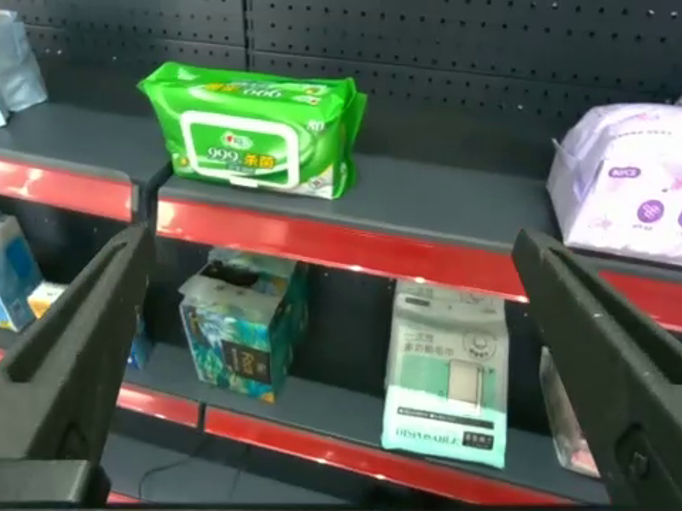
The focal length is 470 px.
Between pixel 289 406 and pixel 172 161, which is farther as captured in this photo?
pixel 289 406

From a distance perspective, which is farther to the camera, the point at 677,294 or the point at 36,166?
the point at 36,166

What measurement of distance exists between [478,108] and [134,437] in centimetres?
94.9

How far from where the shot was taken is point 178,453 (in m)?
0.98

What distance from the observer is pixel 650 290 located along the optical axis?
41.1cm

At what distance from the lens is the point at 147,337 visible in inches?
29.43

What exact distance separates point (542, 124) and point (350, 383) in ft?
1.55

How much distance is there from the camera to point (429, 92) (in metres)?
0.64

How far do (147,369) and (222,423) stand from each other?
0.501 feet

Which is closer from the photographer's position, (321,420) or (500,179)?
(500,179)

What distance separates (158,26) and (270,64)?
170mm

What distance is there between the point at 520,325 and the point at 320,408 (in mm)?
366

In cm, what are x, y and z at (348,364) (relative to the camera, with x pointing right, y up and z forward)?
(1.2, -18.4, 78.9)

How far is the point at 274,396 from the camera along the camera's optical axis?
709mm

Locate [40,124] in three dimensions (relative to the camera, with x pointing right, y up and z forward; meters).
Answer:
(-0.358, 0.157, 0.528)

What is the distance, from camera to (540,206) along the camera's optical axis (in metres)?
0.48

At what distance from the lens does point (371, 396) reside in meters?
0.75

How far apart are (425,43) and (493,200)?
25.0cm

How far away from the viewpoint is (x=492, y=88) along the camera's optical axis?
62.3 centimetres

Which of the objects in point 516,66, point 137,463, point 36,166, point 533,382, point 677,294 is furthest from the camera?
point 137,463

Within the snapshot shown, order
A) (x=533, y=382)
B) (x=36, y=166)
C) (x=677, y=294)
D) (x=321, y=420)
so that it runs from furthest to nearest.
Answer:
(x=533, y=382) → (x=321, y=420) → (x=36, y=166) → (x=677, y=294)

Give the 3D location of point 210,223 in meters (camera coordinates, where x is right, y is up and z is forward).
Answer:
(-0.128, 0.031, 0.449)

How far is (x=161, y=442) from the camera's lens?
0.99m
